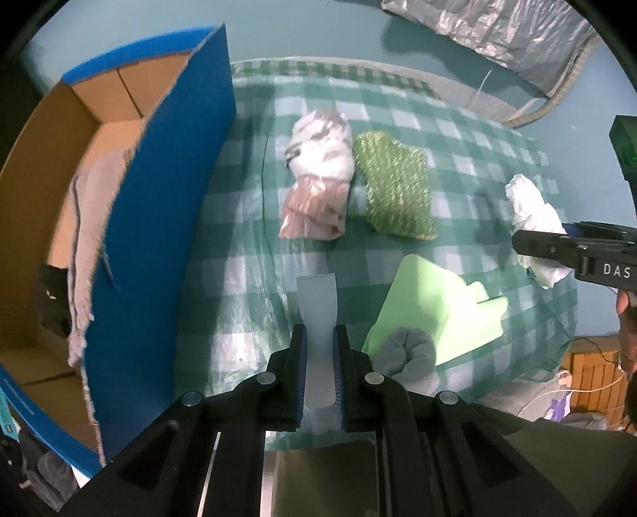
### Next, the distance between the blue cardboard box at (167,198) and the light green foam sheet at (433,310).
23 centimeters.

### Width of the rolled pink-and-white cloth please.
5 centimeters.

### Which is nearer to us in this shot, the light green foam sheet or the rolled pink-and-white cloth?
The rolled pink-and-white cloth.

### Say which is nearer to the lens: the rolled grey sock or the blue cardboard box.
The blue cardboard box.

